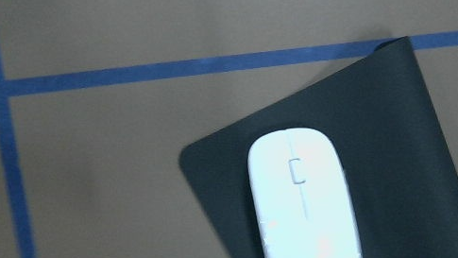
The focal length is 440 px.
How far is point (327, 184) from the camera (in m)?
0.26
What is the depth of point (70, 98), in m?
0.27
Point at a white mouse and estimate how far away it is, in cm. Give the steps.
Position in the image: (305, 215)
Edge pixels: (259, 226), (353, 207)
Size in pixels = sqrt((353 - 259)^2 + (226 - 207)^2) = 96 px
Real size: about 5.8 cm
Distance from the camera = focal length * real size / size in pixels = 440 * 5.8 / 96 = 26.6 cm
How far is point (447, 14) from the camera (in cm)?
30.1
